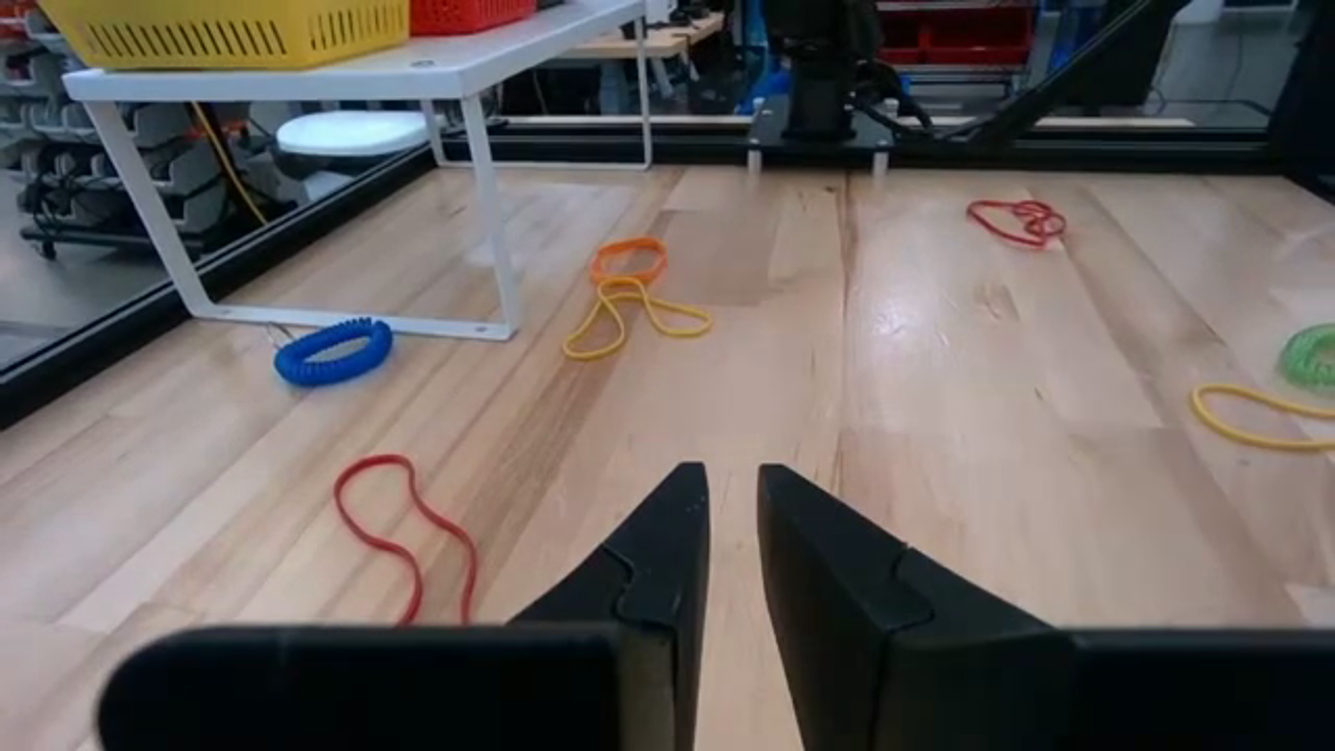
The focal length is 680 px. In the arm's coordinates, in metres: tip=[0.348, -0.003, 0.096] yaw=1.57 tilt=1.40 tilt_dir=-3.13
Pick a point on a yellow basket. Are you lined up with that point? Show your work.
Yellow basket: pixel (215, 34)
Spot straight below the gripper: below the image
Error right in the image ≈ -0.209 m
Error up in the image ≈ 0.246 m
Image right, in the arm's axes = (cos(yaw), sin(yaw)) = (cos(1.57), sin(1.57)) = (0.001, 1.000)
Image up, in the arm's axes = (-sin(yaw), cos(yaw)) = (-1.000, 0.001)
Move = error right × image right + error up × image up = -0.209 × (0.001, 1.000) + 0.246 × (-1.000, 0.001) = (-0.246, -0.209) m
New position = tip + move = (0.348, -0.003) + (-0.246, -0.209) = (0.102, -0.212) m
Length of the move = √((-0.246)² + (-0.209)²) = 0.323 m
Lined up (within 0.02 m)? 0.323 ≥ 0.02, so no
